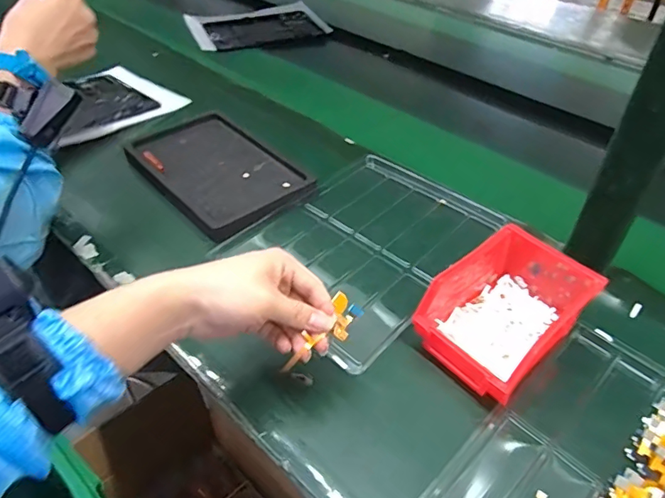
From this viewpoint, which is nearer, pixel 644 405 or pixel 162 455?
pixel 644 405

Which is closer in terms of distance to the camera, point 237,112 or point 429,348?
point 429,348

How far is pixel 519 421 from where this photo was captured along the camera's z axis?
40.3 cm

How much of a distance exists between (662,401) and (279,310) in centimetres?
33.8

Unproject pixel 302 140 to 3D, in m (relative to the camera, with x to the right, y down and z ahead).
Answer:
(-0.045, -0.163, 0.742)

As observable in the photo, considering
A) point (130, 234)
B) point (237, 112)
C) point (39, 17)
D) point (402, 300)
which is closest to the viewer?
point (402, 300)

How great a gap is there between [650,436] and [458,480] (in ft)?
0.541

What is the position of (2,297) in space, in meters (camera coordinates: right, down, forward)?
(-0.209, 0.031, 0.322)

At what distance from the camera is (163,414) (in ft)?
3.087

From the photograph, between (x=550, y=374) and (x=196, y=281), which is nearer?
(x=196, y=281)

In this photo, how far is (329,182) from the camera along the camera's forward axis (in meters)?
0.648

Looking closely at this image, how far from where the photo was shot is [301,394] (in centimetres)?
42.7

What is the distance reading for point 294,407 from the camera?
420 mm

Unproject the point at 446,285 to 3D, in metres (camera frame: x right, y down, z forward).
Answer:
(0.105, 0.033, 0.443)

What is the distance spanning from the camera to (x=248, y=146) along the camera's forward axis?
28.04 inches

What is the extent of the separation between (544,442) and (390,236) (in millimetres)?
272

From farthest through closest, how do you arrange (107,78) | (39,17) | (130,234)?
(107,78) → (130,234) → (39,17)

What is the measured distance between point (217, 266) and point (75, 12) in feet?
1.381

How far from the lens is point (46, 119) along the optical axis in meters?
0.559

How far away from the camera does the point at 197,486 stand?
976 millimetres

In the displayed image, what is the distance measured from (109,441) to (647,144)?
94.0cm

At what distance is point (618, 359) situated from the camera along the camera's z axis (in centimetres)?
44.8

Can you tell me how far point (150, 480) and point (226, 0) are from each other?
163.7 cm
